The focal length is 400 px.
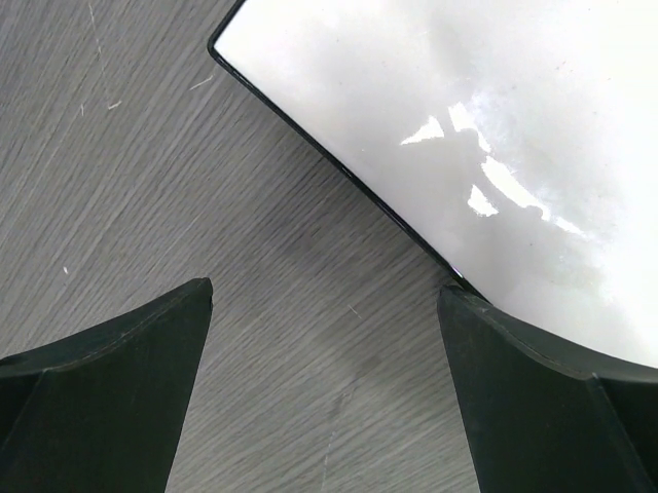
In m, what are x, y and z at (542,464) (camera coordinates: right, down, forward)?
(0.041, 0.042, 0.077)

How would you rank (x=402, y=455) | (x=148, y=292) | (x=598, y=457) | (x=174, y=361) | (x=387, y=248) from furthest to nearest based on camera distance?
(x=148, y=292), (x=402, y=455), (x=387, y=248), (x=174, y=361), (x=598, y=457)

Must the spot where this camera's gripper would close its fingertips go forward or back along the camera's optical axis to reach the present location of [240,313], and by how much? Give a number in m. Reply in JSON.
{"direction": "forward", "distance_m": 0.037}

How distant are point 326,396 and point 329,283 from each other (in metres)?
0.055

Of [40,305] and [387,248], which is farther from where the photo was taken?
[40,305]

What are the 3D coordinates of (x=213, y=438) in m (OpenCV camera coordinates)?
(-0.062, 0.101, 0.211)

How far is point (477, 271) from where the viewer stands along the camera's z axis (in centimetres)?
13.4

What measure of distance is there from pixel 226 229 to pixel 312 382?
0.079 m

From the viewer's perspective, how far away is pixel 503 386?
9.4 centimetres

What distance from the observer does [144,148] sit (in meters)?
0.182

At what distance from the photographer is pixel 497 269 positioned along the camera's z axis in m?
0.132

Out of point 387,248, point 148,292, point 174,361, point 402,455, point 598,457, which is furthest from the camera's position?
point 148,292

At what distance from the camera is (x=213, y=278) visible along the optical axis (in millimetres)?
187

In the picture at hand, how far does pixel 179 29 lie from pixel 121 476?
0.522ft

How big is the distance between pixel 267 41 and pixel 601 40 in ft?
0.322

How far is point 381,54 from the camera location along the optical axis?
12.5cm

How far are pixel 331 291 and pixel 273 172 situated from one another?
5.5 cm

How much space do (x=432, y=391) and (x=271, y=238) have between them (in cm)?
9.3

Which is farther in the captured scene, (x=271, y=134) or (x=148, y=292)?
(x=148, y=292)

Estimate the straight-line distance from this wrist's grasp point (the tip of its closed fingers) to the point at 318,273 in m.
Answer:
0.021

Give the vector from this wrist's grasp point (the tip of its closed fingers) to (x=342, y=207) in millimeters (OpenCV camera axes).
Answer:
(8, -33, 10)

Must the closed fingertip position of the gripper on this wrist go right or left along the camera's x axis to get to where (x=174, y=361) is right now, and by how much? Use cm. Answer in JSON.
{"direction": "left", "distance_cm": 4.3}

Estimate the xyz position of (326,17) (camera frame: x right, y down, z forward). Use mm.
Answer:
(-1, -72, 126)

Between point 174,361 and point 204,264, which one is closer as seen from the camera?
point 174,361

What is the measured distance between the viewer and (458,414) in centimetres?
16.5

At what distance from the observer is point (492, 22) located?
0.115 meters

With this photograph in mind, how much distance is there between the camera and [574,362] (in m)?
0.076
